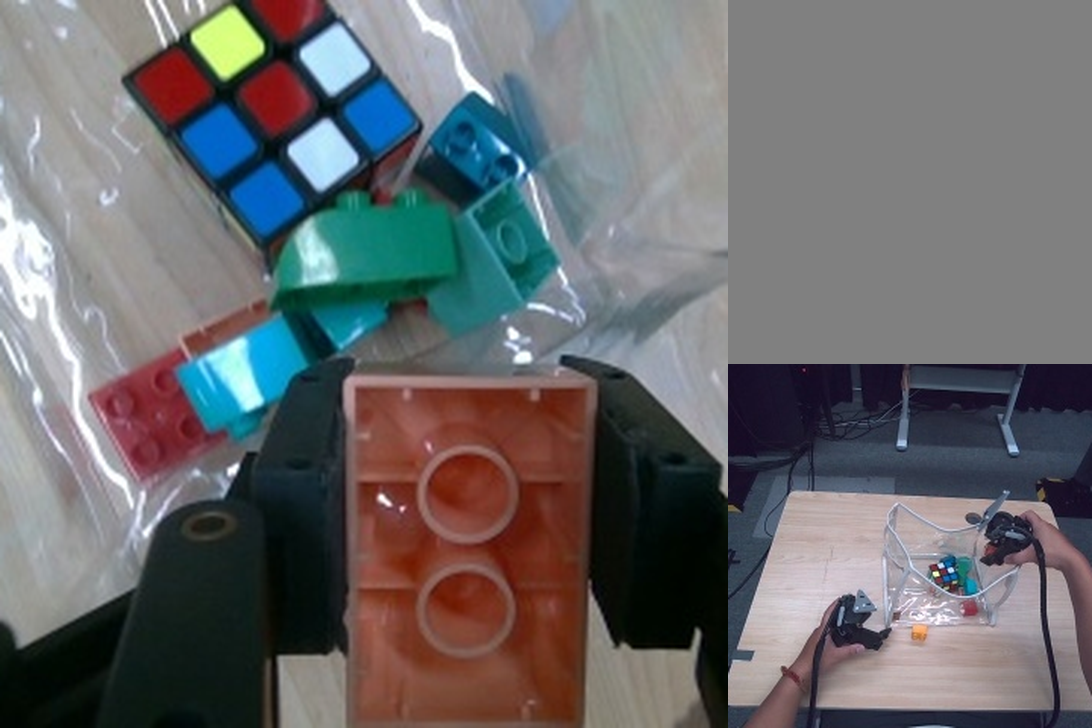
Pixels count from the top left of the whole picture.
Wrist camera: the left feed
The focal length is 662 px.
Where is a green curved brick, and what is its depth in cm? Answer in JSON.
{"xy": [368, 250], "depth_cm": 16.9}
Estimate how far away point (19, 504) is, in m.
0.214
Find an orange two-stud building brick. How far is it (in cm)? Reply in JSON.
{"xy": [465, 547], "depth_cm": 8.6}
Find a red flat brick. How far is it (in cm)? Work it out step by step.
Location: (144, 411)
Opposite edges: (134, 372), (181, 466)
Apparent size = sqrt((181 - 134)^2 + (466 - 372)^2) = 105 px
Real size ≈ 3.2 cm
Distance from the camera = focal length * real size / apparent size = 662 * 3.2 / 105 = 20.2 cm
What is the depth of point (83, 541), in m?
0.217
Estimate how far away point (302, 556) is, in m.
0.075
